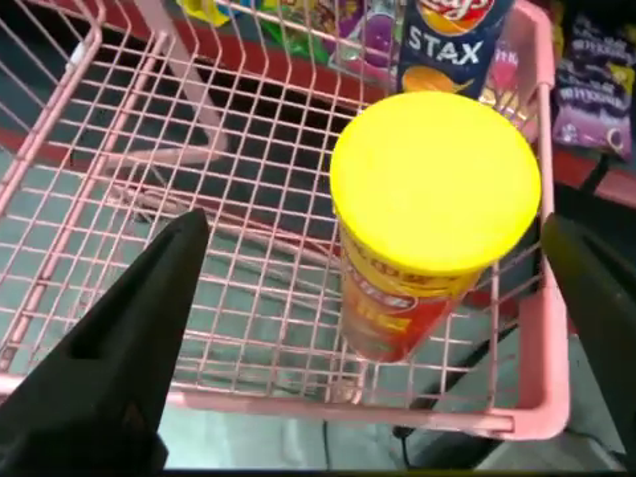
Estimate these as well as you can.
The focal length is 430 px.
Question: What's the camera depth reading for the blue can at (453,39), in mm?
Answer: 269 mm

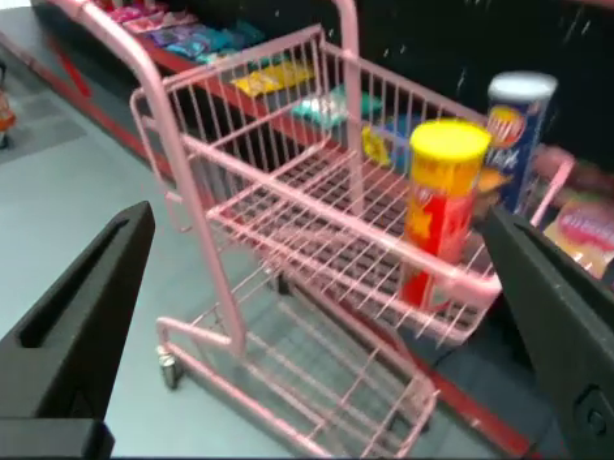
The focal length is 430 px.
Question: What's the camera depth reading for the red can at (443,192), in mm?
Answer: 409 mm

